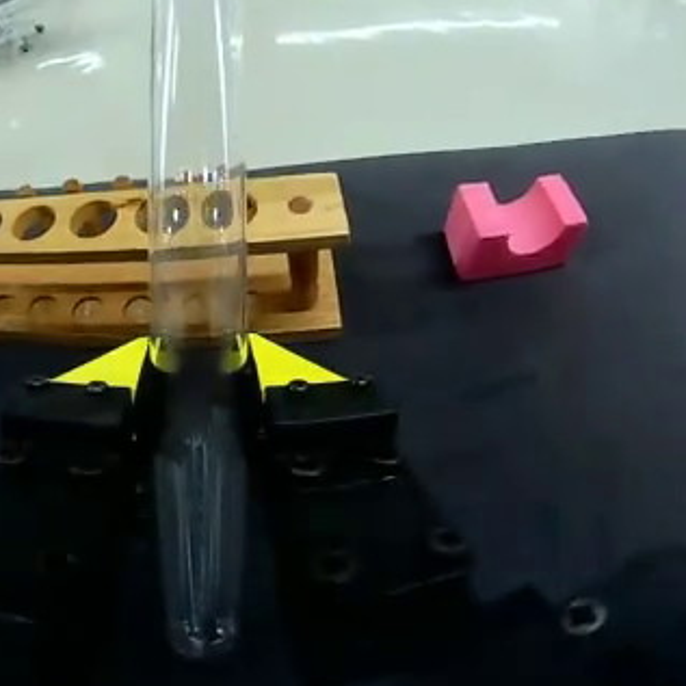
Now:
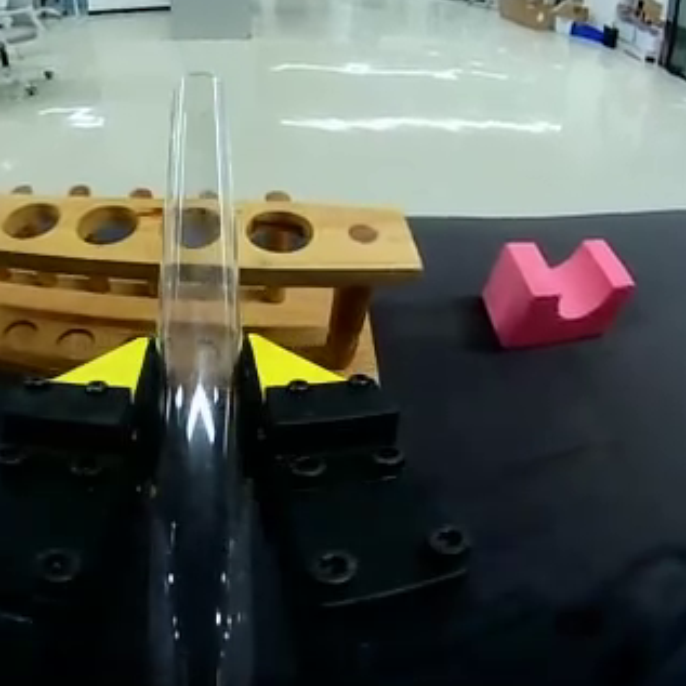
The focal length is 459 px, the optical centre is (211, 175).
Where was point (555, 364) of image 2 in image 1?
[512, 294]
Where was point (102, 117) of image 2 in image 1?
[100, 59]
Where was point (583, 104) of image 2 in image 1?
[578, 0]
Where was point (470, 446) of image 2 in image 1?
[427, 373]
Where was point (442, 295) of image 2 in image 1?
[405, 233]
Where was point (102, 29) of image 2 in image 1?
out of view
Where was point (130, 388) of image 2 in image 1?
on the gripper
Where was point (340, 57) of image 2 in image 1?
out of view
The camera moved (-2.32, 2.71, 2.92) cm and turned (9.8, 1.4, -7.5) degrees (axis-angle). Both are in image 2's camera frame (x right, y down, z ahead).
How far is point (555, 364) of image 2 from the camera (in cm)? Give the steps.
Match in image 1: (512, 294)
Lens distortion: too large to triangulate
Depth by eye ≈ 17.1 cm
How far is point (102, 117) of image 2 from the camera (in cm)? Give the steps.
Match in image 1: (100, 59)
Lens distortion: small
Corrected for the turn = (100, 59) rotated by (-9.8, -1.4, 7.5) degrees = (102, 125)
Parallax in y = 125 - 117 = 8 px, too small to triangulate
Depth by eye ≈ 249.4 cm
